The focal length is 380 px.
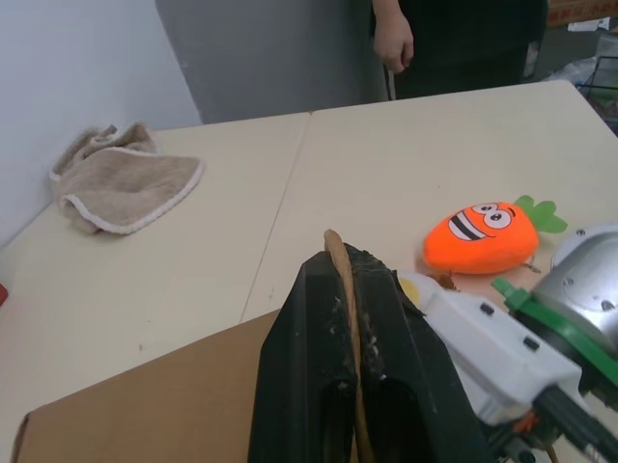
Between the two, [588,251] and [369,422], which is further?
[588,251]

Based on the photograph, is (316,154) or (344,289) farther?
(316,154)

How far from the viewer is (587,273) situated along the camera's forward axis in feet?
0.56

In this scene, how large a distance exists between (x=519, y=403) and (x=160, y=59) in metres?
0.96

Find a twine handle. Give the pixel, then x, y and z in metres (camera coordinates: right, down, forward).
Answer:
[351,298], at (0.008, 0.012, 0.071)

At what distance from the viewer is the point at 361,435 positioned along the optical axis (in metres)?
0.06

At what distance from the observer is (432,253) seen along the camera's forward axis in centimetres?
31.9

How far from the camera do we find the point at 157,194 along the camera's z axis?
0.53 meters

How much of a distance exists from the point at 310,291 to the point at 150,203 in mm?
499

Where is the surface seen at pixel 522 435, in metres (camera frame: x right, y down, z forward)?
(0.081, 0.076, 0.142)

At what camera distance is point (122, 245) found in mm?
483

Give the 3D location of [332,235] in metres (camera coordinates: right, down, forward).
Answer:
(0.006, 0.000, 0.096)

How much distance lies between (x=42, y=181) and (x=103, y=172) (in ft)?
0.49

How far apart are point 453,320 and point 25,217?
68.3cm

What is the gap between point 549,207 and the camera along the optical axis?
33.3 centimetres

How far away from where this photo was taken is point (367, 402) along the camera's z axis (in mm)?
60

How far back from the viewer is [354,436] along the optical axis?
0.202 feet

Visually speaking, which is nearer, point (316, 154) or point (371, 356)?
point (371, 356)
